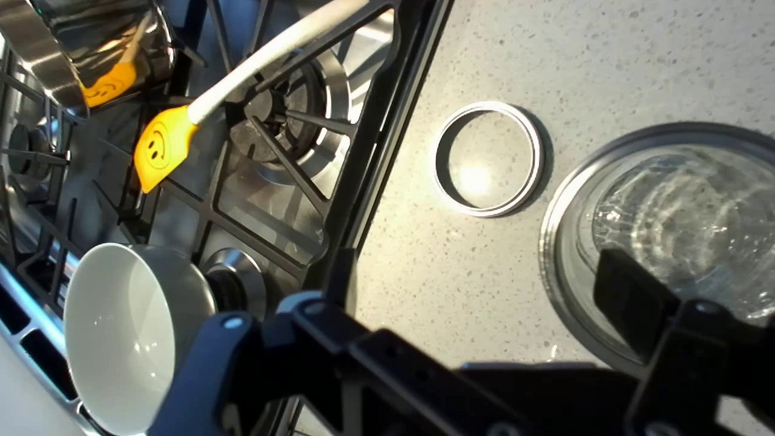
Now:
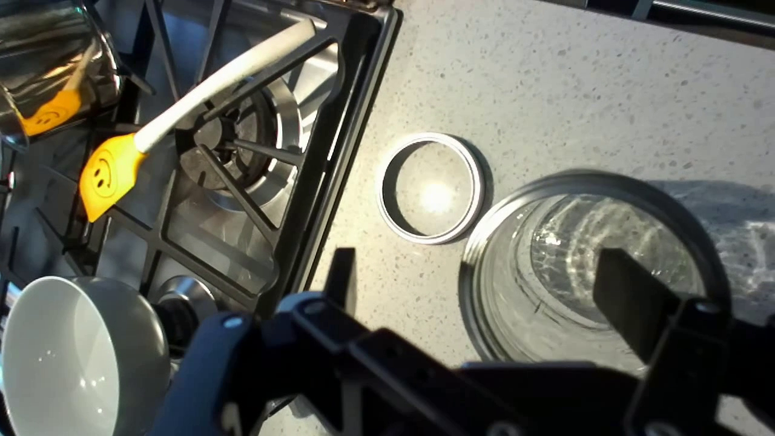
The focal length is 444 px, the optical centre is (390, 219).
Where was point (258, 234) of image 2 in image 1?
[305, 206]
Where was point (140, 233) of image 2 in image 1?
[192, 204]
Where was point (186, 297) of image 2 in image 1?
[234, 268]
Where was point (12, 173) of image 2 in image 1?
[69, 147]
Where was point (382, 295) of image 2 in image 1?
[432, 269]
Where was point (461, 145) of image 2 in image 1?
[521, 113]
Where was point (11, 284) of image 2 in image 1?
[69, 254]
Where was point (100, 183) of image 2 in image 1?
[154, 154]
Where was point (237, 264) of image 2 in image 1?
[283, 237]
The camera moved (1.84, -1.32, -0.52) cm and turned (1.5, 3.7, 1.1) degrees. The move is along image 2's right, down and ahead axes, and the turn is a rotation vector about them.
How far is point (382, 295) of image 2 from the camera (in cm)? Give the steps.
Match in image 1: (432, 269)
Lens distortion: small
Without the rotation = (432, 269) rotated by (-1.5, -3.7, -1.1) degrees = (404, 280)
Parallax in x = 404 - 382 = 22 px
Pixels from centre = 404 - 390 = 14 px
Depth = (focal length × move right - pixels from centre × move ahead) / parallax = (444 × 1.84 - 14 × (-0.52)) / 22 = (816.96 - (-7.28)) / 22 = 824.24 / 22 = 37.5 cm
